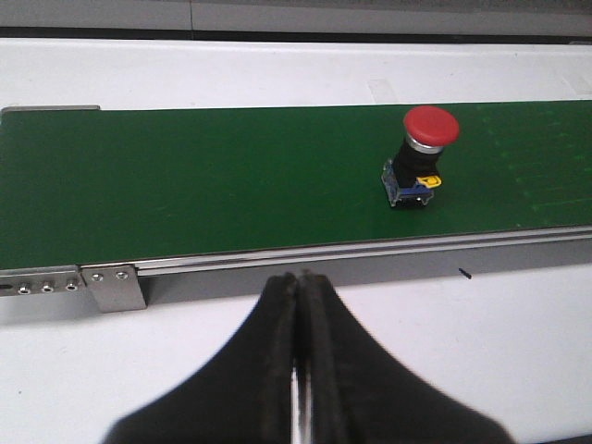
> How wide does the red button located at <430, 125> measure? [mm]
37
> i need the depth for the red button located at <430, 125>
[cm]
31.7
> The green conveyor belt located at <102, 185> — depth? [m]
0.342
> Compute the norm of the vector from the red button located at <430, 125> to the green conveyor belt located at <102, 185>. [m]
0.244
